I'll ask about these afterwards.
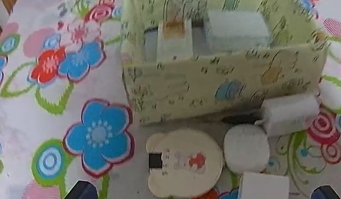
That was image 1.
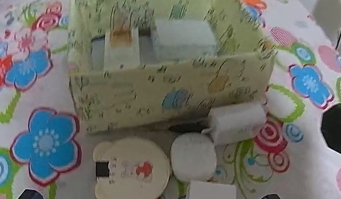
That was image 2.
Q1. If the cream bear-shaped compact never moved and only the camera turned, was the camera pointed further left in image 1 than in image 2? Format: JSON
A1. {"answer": "yes"}

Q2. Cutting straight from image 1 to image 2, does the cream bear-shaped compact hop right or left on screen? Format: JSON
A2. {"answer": "left"}

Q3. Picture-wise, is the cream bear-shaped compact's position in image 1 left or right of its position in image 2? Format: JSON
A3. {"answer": "right"}

